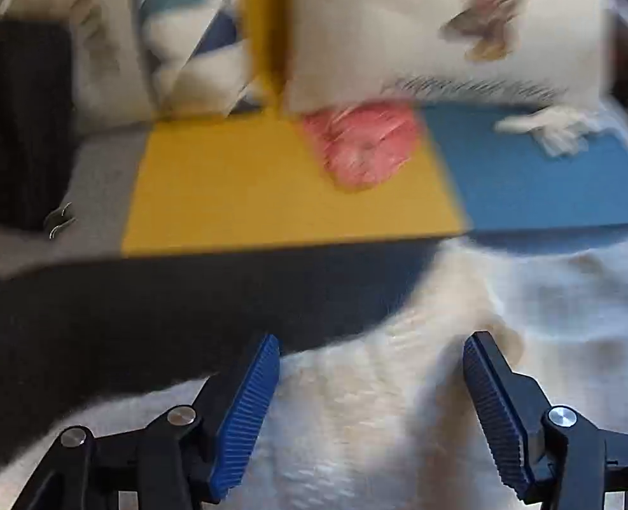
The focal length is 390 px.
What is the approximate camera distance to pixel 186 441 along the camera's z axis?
0.243 ft

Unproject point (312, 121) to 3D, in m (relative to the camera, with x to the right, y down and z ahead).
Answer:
(-0.005, -0.174, 0.494)

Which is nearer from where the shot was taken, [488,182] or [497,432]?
[497,432]

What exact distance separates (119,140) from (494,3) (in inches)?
21.61

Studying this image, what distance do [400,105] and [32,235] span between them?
0.529 meters

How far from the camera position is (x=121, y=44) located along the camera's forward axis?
39.6cm

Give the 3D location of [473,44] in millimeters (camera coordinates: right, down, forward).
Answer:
(195, -269, 415)

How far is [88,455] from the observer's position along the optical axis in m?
0.065

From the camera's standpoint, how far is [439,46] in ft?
1.372

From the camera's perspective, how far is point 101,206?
17.46 inches

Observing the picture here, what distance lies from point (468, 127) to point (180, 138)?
398 millimetres

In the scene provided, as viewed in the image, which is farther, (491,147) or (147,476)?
(491,147)

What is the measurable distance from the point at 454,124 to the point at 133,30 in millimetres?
444

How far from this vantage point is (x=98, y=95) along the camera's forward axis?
442mm

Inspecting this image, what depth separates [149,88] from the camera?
0.445 m

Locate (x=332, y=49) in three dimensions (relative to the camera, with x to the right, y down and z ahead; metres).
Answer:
(0.016, -0.252, 0.436)

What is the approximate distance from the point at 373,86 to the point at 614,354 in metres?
0.433

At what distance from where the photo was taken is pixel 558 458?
0.061m

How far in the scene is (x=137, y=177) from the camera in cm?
46.6

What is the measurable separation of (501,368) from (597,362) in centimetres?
6.0

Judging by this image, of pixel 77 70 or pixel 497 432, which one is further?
pixel 77 70
